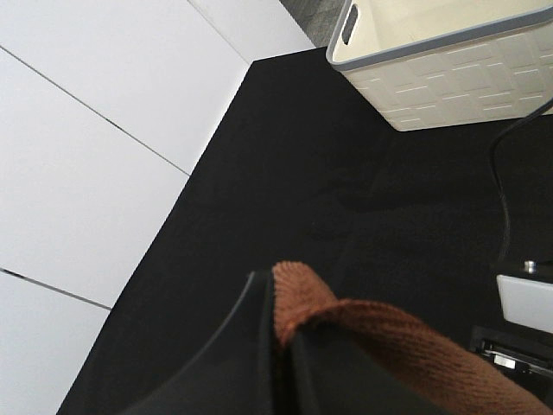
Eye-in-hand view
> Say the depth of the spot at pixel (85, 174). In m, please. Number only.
0.808
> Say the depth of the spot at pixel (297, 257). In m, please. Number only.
0.622
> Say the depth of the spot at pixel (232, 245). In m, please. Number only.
0.737
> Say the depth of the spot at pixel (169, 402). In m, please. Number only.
0.061
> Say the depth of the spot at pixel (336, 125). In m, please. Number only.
0.717
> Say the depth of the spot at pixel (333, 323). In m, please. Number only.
0.089
